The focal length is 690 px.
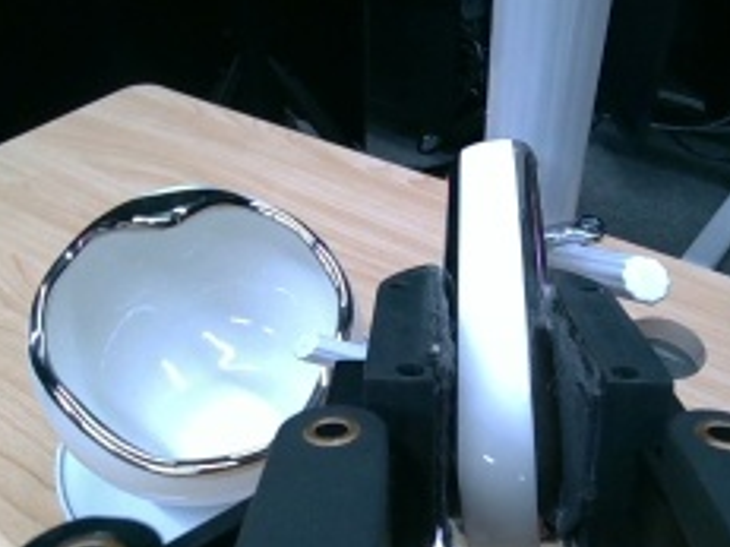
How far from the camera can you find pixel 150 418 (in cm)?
31.8

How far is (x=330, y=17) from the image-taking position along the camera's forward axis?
1673mm

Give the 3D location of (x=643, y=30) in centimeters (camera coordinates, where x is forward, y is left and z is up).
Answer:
(150.5, -62.4, 54.6)

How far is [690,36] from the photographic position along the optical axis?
1.859 meters

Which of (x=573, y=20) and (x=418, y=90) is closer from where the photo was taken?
(x=573, y=20)

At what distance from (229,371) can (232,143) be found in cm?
30.1

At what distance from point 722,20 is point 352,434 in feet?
6.798

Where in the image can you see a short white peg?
[611, 267]

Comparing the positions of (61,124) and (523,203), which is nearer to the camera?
(523,203)

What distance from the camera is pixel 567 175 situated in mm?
131

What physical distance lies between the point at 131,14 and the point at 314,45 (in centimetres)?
44.7

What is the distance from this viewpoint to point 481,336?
0.092m

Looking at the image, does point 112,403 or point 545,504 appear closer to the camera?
point 545,504

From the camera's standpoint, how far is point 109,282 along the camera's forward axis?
0.304m

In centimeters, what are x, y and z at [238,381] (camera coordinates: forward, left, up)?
(34.1, 6.1, -5.3)

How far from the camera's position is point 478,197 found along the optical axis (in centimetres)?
11.8

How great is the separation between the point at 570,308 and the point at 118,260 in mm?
247

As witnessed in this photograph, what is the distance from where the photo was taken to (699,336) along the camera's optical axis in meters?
0.380
